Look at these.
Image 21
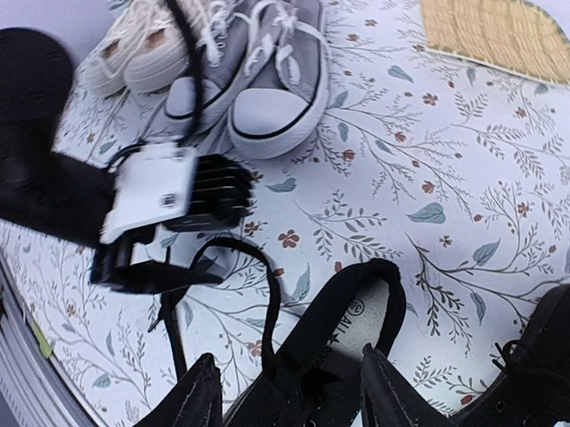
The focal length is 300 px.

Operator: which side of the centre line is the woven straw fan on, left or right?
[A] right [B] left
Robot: [A]
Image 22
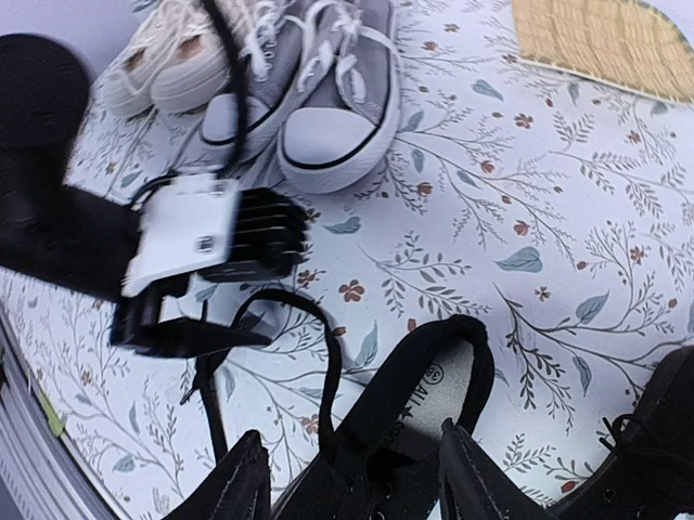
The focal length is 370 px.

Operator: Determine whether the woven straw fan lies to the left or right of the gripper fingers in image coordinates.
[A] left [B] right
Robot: [B]
